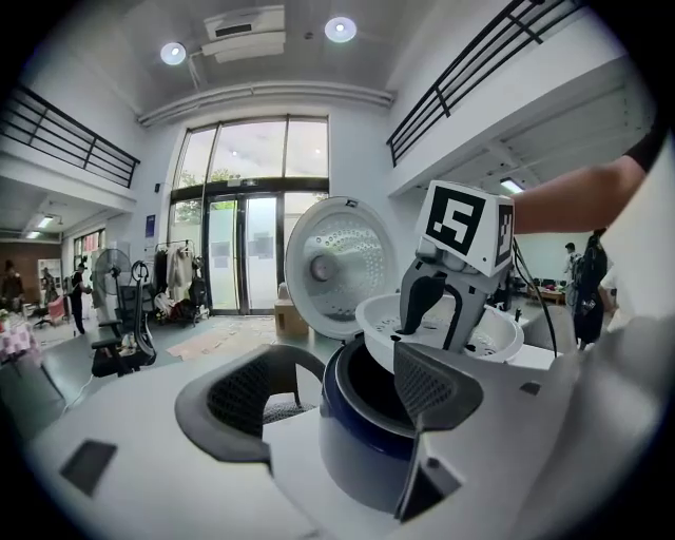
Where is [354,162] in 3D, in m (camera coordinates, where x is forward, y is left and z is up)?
(3.461, -0.435, 2.543)

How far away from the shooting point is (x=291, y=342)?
2.346 m

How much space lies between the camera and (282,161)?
3403mm

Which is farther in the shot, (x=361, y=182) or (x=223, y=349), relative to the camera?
(x=361, y=182)

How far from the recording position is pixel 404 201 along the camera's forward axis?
3.670m

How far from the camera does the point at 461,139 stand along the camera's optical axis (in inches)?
57.02

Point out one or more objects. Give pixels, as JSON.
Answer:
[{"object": "inner pot", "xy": [371, 389]}]

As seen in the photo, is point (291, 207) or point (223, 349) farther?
point (291, 207)

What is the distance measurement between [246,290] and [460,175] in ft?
17.638

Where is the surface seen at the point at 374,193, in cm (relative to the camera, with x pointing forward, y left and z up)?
(356.0, -90.4, 177.3)

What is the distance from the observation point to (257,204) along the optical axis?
3.360 metres

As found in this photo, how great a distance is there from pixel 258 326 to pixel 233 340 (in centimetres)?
63.8

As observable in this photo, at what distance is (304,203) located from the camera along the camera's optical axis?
3.586 meters

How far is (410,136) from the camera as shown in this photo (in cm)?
265.5

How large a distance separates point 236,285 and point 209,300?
82.1 cm

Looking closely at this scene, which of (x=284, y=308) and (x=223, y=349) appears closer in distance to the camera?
(x=223, y=349)

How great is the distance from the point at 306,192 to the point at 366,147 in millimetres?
1939

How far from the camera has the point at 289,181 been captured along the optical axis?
11.261 feet
